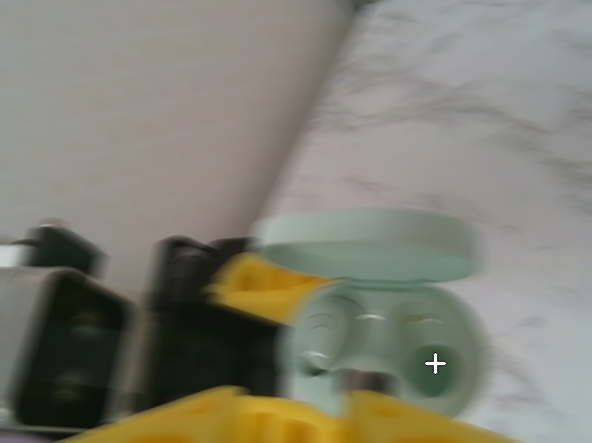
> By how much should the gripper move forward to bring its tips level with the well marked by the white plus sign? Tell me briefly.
Around 16 mm to go.
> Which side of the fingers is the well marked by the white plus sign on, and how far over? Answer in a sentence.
It's 37 mm right.
